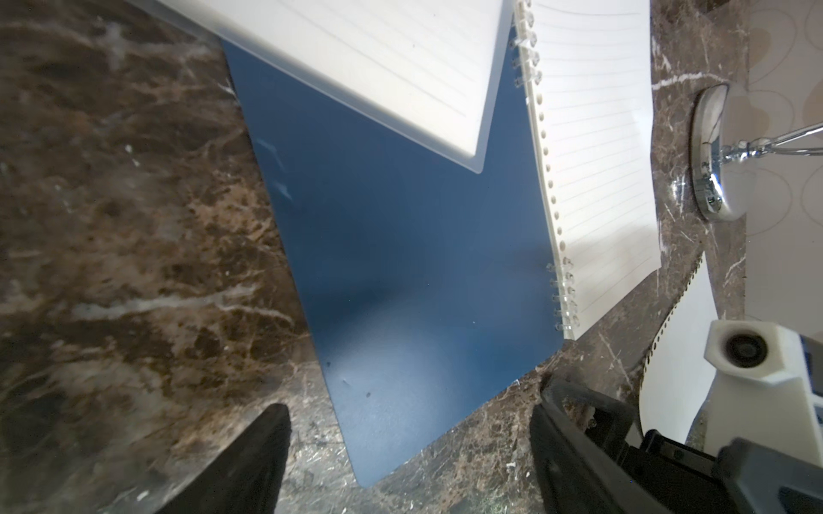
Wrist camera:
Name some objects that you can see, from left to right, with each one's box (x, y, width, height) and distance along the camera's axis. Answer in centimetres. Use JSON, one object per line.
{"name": "white lined notepad", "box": [159, 0, 353, 173], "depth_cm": 13.6}
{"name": "blue spiral notebook", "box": [225, 43, 338, 444], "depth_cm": 14.2}
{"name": "white lined notepad", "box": [515, 0, 146, 338], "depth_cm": 20.7}
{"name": "chrome metal stand", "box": [691, 84, 132, 137], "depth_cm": 29.9}

